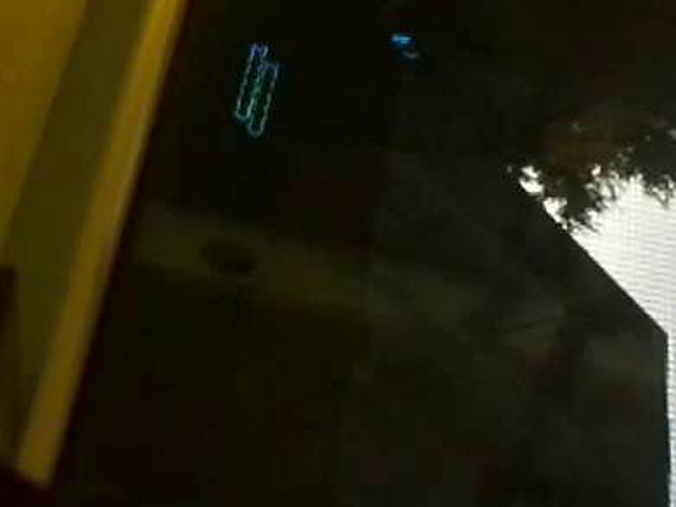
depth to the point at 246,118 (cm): 25.3
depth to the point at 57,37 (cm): 19.8
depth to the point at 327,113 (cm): 25.7
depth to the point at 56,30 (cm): 19.7
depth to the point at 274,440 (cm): 23.9
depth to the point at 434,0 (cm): 26.3
